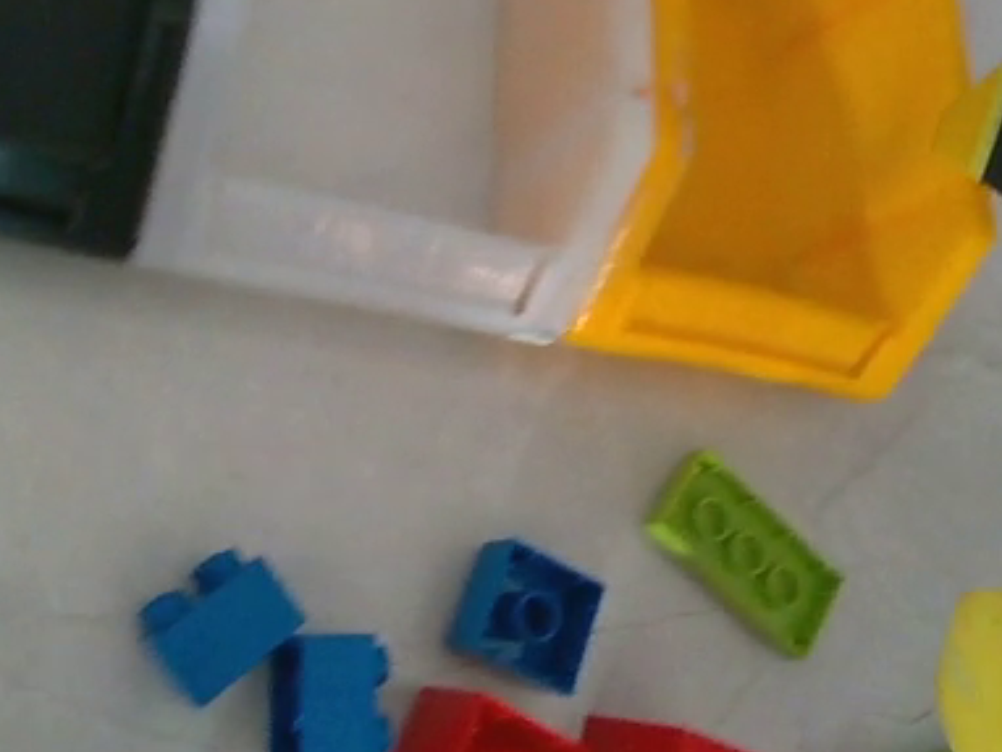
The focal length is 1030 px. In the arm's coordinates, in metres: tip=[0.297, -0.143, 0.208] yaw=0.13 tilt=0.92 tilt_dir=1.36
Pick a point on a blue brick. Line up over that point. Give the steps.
Blue brick: pixel (211, 638)
Where the gripper would land: (112, 673)
Offset right in the picture ≈ 0.016 m
Offset up in the picture ≈ 0.008 m
Picture right, in the arm's axes = (cos(yaw), sin(yaw)) = (cos(0.13), sin(0.13)) = (0.992, 0.130)
Picture up, in the arm's axes = (-sin(yaw), cos(yaw)) = (-0.130, 0.992)
Move = offset right × picture right + offset up × picture up = 0.016 × (0.992, 0.130) + 0.008 × (-0.130, 0.992) = (0.015, 0.010) m
Target = tip + move = (0.297, -0.143) + (0.015, 0.010) = (0.312, -0.133) m
Distance to move = √(0.015² + 0.010²) = 0.018 m
Already lined up (within 0.02 m)? 0.018 < 0.02, so yes
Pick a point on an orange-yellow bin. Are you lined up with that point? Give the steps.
Orange-yellow bin: pixel (801, 242)
Where the gripper would land: (112, 673)
Offset right in the picture ≈ 0.224 m
Offset up in the picture ≈ 0.144 m
Picture right, in the arm's axes = (cos(yaw), sin(yaw)) = (cos(0.13), sin(0.13)) = (0.992, 0.130)
Picture up, in the arm's axes = (-sin(yaw), cos(yaw)) = (-0.130, 0.992)
Move = offset right × picture right + offset up × picture up = 0.224 × (0.992, 0.130) + 0.144 × (-0.130, 0.992) = (0.203, 0.172) m
Target = tip + move = (0.297, -0.143) + (0.203, 0.172) = (0.500, 0.029) m
Distance to move = √(0.203² + 0.172²) = 0.266 m
Lined up (within 0.02 m)? 0.266 ≥ 0.02, so no
